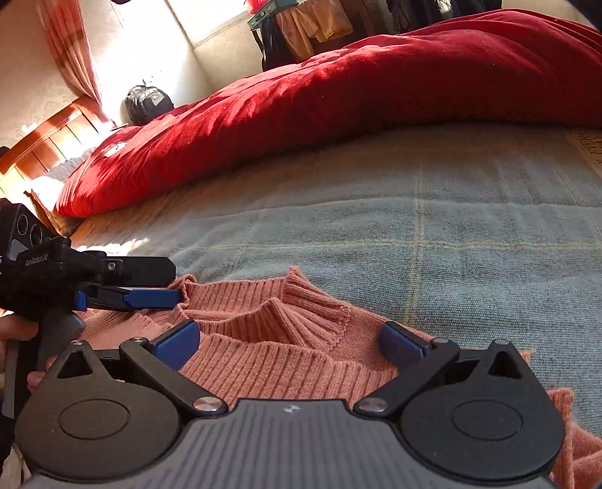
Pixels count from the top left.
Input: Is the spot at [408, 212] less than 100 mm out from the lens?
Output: No
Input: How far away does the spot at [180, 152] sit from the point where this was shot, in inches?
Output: 16.7 in
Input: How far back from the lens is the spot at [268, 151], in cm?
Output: 37.4 cm
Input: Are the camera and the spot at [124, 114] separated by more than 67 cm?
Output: Yes
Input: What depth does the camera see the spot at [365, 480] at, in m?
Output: 0.036 m
